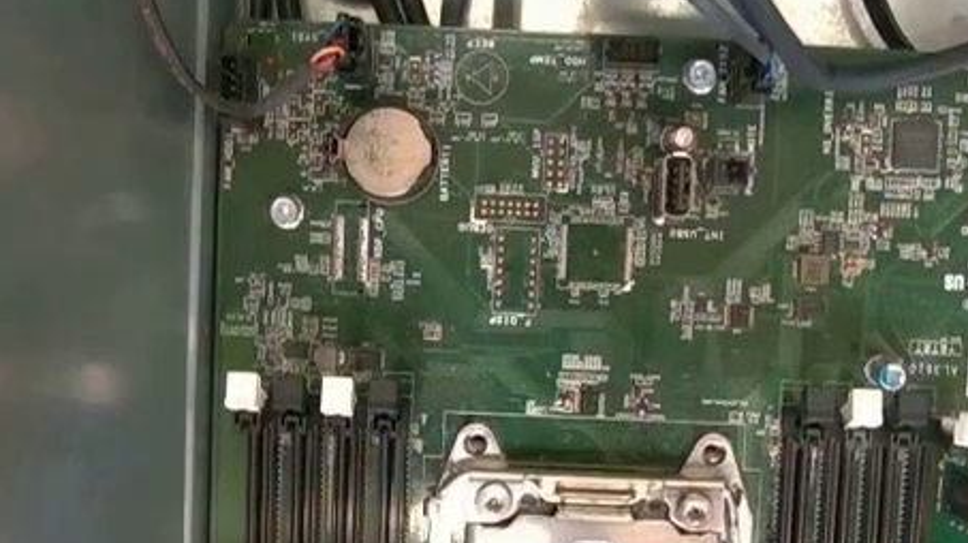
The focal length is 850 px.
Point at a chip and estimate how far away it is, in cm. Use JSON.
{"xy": [913, 154], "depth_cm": 19.8}
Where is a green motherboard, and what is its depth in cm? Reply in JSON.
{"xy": [605, 251], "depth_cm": 19.8}
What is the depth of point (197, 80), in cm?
16.8
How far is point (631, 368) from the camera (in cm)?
19.9
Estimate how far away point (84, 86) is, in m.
0.14
